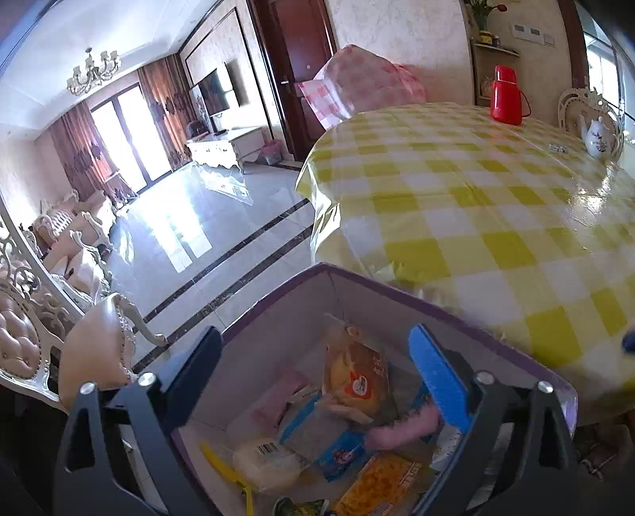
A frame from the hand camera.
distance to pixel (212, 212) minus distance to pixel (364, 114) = 58in.
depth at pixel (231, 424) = 9in.
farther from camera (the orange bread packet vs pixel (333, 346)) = Pixel (333, 346).
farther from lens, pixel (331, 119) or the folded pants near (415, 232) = Not in frame.
